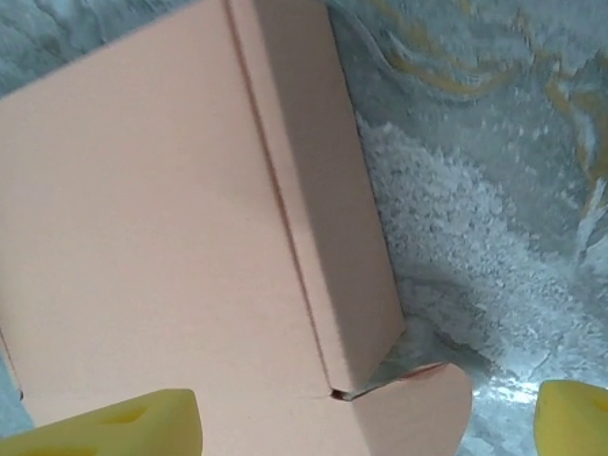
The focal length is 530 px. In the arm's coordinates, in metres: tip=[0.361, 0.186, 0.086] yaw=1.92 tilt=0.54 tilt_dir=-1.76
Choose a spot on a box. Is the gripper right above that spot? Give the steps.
Box: pixel (163, 213)
Spot straight below the gripper: (473, 290)
Gap right in the image ~ -0.073 m
Gap up in the image ~ 0.025 m
Image right, in the arm's axes = (cos(yaw), sin(yaw)) = (cos(1.92), sin(1.92)) = (-0.342, 0.940)
Image up, in the arm's axes = (-sin(yaw), cos(yaw)) = (-0.940, -0.342)
Move = gap right * image right + gap up * image up = -0.073 * (-0.342, 0.940) + 0.025 * (-0.940, -0.342) = (0.001, -0.077) m
Goal = tip + move = (0.361, 0.186) + (0.001, -0.077) = (0.362, 0.109) m
Distance to move = sqrt(0.001**2 + (-0.077)**2) = 0.077 m
Lined up (within 0.02 m)? 0.077 >= 0.02, so no
